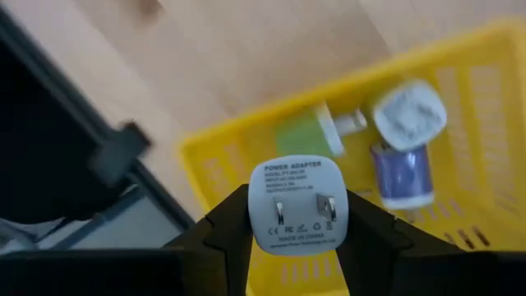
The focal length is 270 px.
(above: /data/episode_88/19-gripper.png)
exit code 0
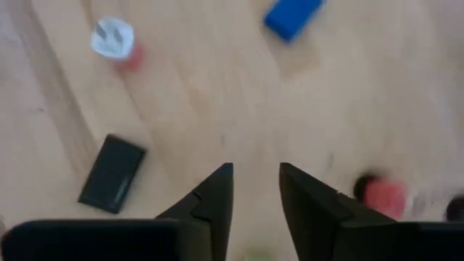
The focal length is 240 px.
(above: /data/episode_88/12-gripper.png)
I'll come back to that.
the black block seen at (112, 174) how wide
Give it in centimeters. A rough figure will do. 3 cm
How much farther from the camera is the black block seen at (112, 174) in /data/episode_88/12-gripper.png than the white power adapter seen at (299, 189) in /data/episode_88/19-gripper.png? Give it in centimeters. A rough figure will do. 12 cm
